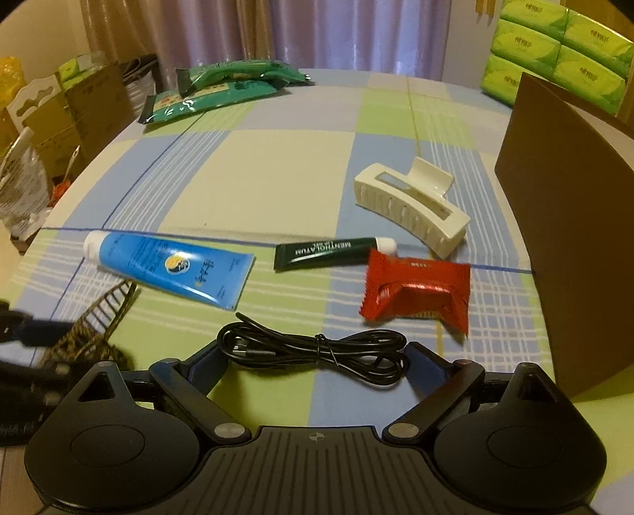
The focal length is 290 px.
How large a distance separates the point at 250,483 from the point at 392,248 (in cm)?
17.2

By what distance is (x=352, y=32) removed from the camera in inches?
37.80

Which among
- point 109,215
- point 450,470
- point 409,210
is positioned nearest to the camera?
point 450,470

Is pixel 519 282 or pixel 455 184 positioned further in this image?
pixel 455 184

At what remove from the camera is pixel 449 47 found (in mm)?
886

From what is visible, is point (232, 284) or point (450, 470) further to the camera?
point (232, 284)

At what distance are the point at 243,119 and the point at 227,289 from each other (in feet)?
0.846

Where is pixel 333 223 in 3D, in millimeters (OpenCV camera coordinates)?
(13, -38, 218)

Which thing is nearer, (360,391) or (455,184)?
(360,391)

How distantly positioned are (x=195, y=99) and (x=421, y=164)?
1.101 ft

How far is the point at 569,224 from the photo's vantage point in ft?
0.457

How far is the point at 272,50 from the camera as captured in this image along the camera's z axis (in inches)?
40.29

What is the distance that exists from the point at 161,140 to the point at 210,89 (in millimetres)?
115

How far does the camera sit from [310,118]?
32.7 centimetres

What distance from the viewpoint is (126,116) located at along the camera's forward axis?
927mm

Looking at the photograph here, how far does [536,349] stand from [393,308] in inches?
4.17

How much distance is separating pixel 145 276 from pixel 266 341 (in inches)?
4.27

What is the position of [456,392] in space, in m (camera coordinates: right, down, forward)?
(0.038, 0.032, 0.070)

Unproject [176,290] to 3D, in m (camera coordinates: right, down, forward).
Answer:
(-0.091, 0.010, 0.180)

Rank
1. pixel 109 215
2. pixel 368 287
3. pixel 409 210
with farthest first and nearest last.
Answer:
pixel 109 215
pixel 409 210
pixel 368 287

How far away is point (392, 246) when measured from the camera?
0.631 feet

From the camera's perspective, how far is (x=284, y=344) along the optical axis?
13.5 centimetres

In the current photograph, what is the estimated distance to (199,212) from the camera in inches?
9.06
